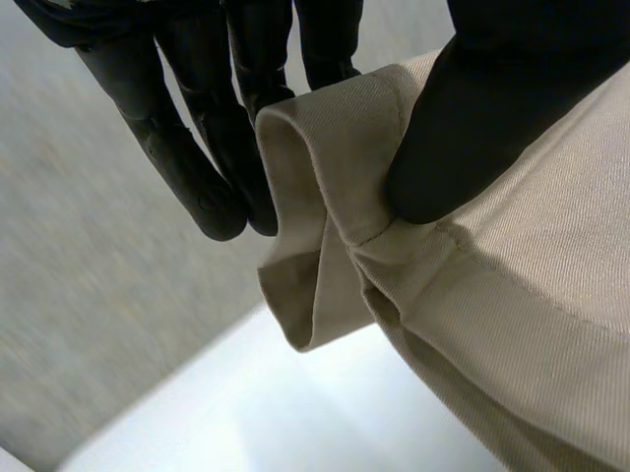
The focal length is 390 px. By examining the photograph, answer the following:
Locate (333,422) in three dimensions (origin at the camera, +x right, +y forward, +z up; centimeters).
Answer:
(2.1, 46.9, -22.4)

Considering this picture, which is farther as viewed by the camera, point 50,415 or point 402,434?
point 50,415

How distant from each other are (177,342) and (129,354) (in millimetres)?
79

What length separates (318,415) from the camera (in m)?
0.487

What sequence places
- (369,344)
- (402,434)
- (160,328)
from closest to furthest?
1. (402,434)
2. (369,344)
3. (160,328)

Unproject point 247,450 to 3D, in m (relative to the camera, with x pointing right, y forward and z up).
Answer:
(-0.087, 0.486, -0.269)

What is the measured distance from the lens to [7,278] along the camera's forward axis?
0.555m

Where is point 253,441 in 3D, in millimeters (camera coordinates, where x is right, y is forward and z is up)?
(-81, 495, -261)

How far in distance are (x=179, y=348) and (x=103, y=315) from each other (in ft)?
0.462

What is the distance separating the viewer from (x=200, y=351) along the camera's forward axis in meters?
0.706

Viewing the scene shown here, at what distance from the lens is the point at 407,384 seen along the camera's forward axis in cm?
47.2

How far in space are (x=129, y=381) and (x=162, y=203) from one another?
1.025 feet

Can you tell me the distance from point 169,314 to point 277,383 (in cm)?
24.0

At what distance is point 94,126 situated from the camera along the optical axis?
1.872ft

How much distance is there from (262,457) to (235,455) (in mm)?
41

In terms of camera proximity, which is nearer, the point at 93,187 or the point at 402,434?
the point at 402,434

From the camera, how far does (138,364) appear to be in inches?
26.02

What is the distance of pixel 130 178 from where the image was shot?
607 millimetres

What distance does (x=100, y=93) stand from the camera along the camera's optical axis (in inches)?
22.28

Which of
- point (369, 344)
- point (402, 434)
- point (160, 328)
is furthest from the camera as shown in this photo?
point (160, 328)

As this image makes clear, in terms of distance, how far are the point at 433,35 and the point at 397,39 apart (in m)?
0.104

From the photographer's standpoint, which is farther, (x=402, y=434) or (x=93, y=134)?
(x=93, y=134)

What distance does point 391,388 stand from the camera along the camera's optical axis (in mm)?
476
